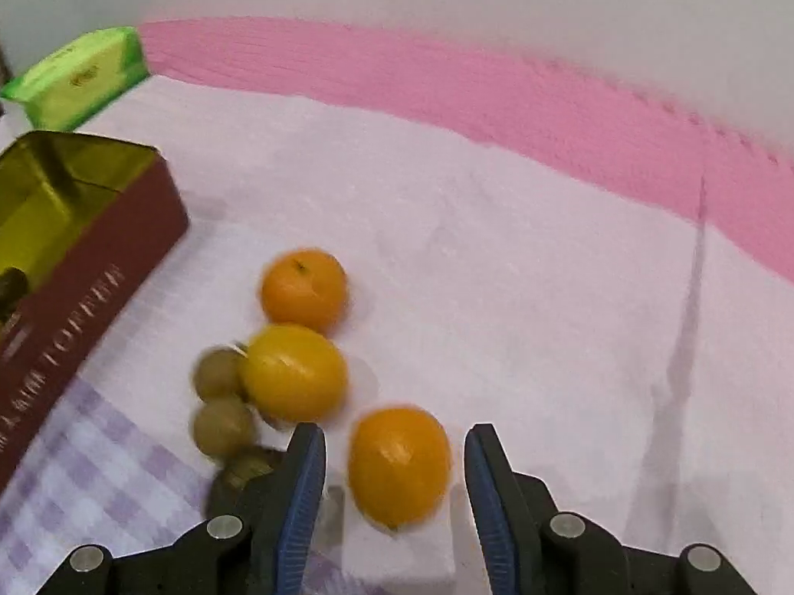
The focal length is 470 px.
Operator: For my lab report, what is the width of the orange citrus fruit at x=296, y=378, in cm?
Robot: It measures about 3.8 centimetres.
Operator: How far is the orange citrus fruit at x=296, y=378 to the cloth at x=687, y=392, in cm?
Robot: About 16.4 centimetres, straight-line.
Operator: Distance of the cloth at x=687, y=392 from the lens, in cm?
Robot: About 17.7 centimetres.
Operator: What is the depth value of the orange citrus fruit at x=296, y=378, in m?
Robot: About 0.160 metres from the camera.
